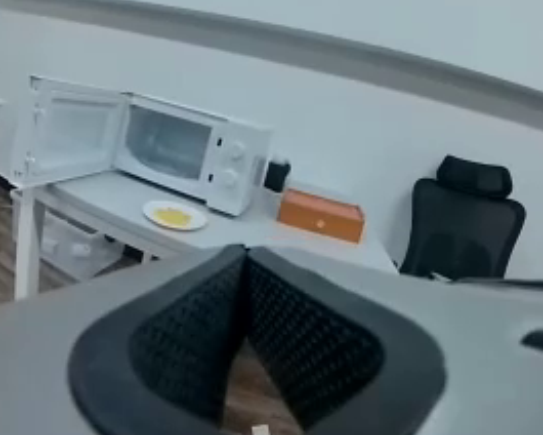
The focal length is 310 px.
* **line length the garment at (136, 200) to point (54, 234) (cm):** no garment in this image
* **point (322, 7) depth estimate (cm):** 123.3
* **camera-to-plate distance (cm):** 74.6
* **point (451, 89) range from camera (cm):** 139.1
